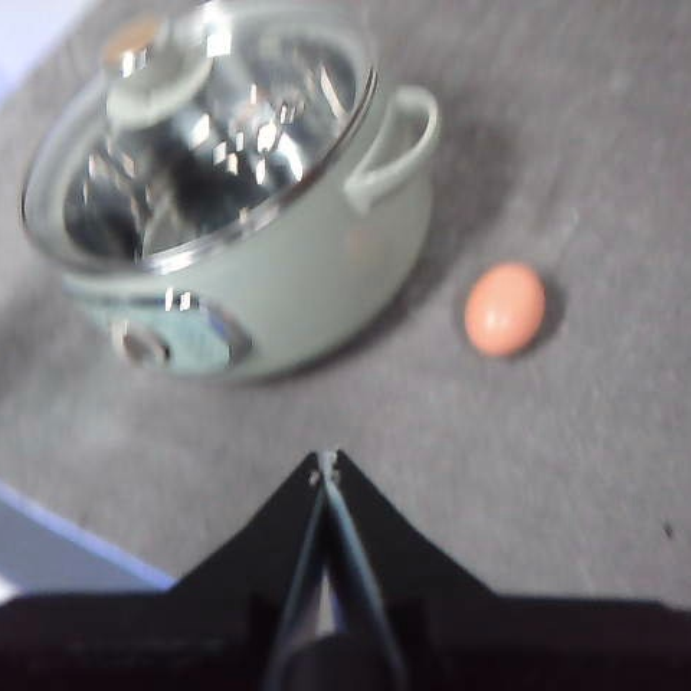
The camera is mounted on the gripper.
Query: Which way must the egg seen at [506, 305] move to reach the pot seen at [226, 195], left or right?
[A] left [B] right
Result: A
Query: Based on the photo, is the egg narrow enough to grip with fingers that open to 30 millimetres?
[A] Yes [B] No
Result: B
